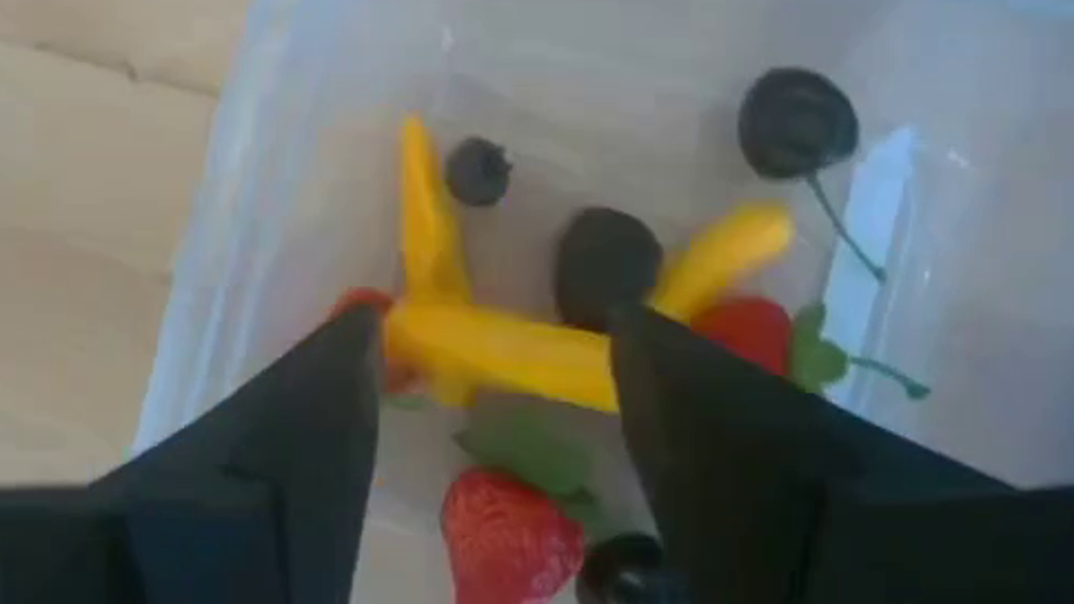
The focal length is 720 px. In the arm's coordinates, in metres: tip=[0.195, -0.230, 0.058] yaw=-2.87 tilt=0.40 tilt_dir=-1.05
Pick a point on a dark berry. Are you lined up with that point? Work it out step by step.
Dark berry: pixel (606, 249)
Spot straight below the gripper: (510, 309)
Error right in the picture ~ 0.021 m
Error up in the picture ~ 0.013 m
Picture right, in the arm's axes = (cos(yaw), sin(yaw)) = (cos(-2.87), sin(-2.87)) = (-0.963, -0.268)
Picture up, in the arm's axes = (-sin(yaw), cos(yaw)) = (0.268, -0.963)
Move = error right * picture right + error up * picture up = 0.021 * (-0.963, -0.268) + 0.013 * (0.268, -0.963) = (-0.017, -0.018) m
New position = tip + move = (0.195, -0.230) + (-0.017, -0.018) = (0.178, -0.248) m
Length of the move = sqrt((-0.017)**2 + (-0.018)**2) = 0.025 m
Lined up (within 0.02 m)? 0.025 >= 0.02, so no
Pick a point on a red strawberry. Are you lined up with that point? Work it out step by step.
Red strawberry: pixel (513, 538)
Spot straight below the gripper: (510, 309)
Error right in the picture ~ 0.001 m
Error up in the picture ~ -0.050 m
Picture right, in the arm's axes = (cos(yaw), sin(yaw)) = (cos(-2.87), sin(-2.87)) = (-0.963, -0.268)
Picture up, in the arm's axes = (-sin(yaw), cos(yaw)) = (0.268, -0.963)
Move = error right * picture right + error up * picture up = 0.001 * (-0.963, -0.268) + (-0.050) * (0.268, -0.963) = (-0.014, 0.048) m
New position = tip + move = (0.195, -0.230) + (-0.014, 0.048) = (0.181, -0.182) m
Length of the move = sqrt((-0.014)**2 + 0.048**2) = 0.050 m
Lined up (within 0.02 m)? 0.050 >= 0.02, so no
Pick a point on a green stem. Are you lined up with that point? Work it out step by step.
Green stem: pixel (877, 272)
Spot straight below the gripper: (510, 309)
Error right in the picture ~ 0.087 m
Error up in the picture ~ 0.008 m
Picture right, in the arm's axes = (cos(yaw), sin(yaw)) = (cos(-2.87), sin(-2.87)) = (-0.963, -0.268)
Picture up, in the arm's axes = (-sin(yaw), cos(yaw)) = (0.268, -0.963)
Move = error right * picture right + error up * picture up = 0.087 * (-0.963, -0.268) + 0.008 * (0.268, -0.963) = (-0.082, -0.031) m
New position = tip + move = (0.195, -0.230) + (-0.082, -0.031) = (0.113, -0.261) m
Length of the move = sqrt((-0.082)**2 + (-0.031)**2) = 0.088 m
Lined up (within 0.02 m)? 0.088 >= 0.02, so no
